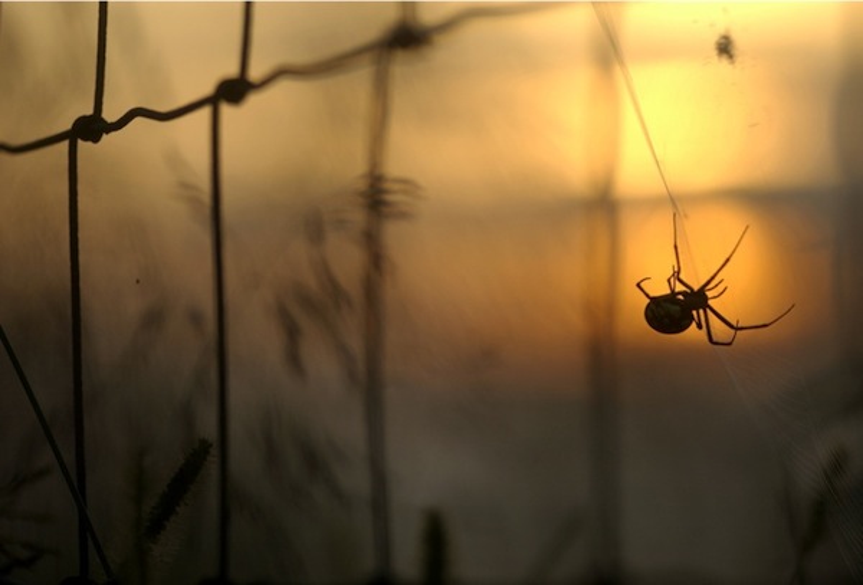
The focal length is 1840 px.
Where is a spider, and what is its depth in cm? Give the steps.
Pixel: (693, 302)
Opposite edges: (639, 289), (793, 308)
Span in pixels = √((793 − 639)² + (308 − 289)²) = 155 px
True span ≈ 3.8 cm
Distance from the camera = focal length × true span ÷ span in pixels = 1840 × 3.8 ÷ 155 = 45.1 cm
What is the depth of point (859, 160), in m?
0.449
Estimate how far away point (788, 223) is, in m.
0.449
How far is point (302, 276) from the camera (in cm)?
49.6
